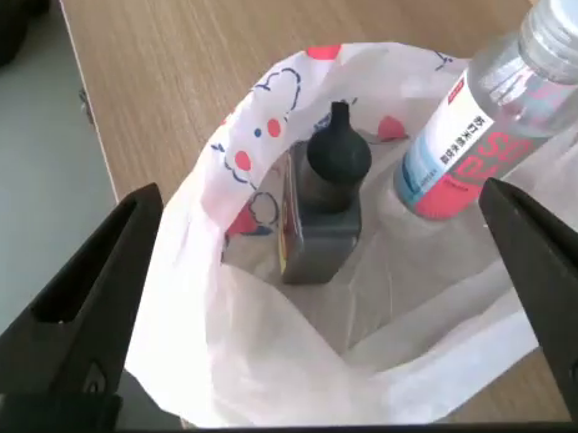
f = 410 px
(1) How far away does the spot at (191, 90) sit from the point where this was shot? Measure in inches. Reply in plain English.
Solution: 13.8 inches from the camera.
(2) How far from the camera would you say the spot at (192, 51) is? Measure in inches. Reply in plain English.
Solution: 14.4 inches.
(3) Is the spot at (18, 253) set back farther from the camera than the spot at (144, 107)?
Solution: Yep
